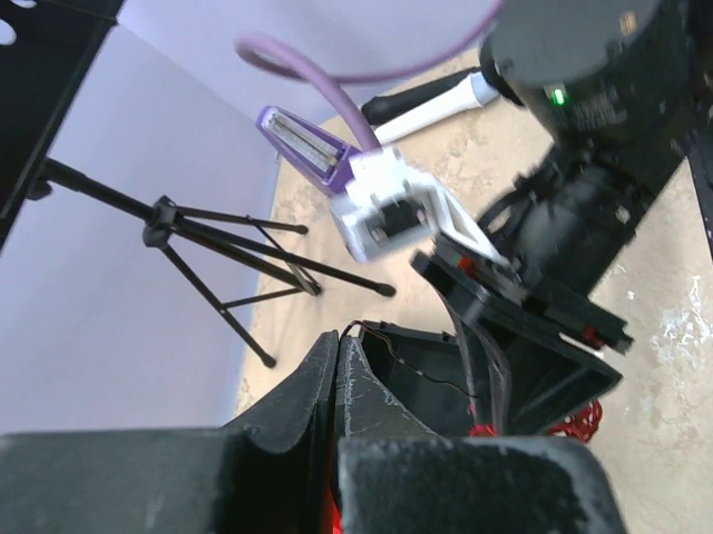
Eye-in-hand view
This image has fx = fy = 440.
Distance of the spot at <147, 389> from the lens? Answer: 70.2 cm.
Please report the distance between the lens and the spot at <491, 156>. Answer: 61.4 cm.
Okay, the spot at <616, 382> versus the spot at <85, 121>: which one's closer to the camera? Answer: The spot at <616, 382>.
Work out how far the spot at <232, 229> is from the camera's viewpoint. Answer: 88.6 cm.
Need the farther of the spot at <521, 443> and the spot at <262, 85> from the camera. Answer: The spot at <262, 85>.
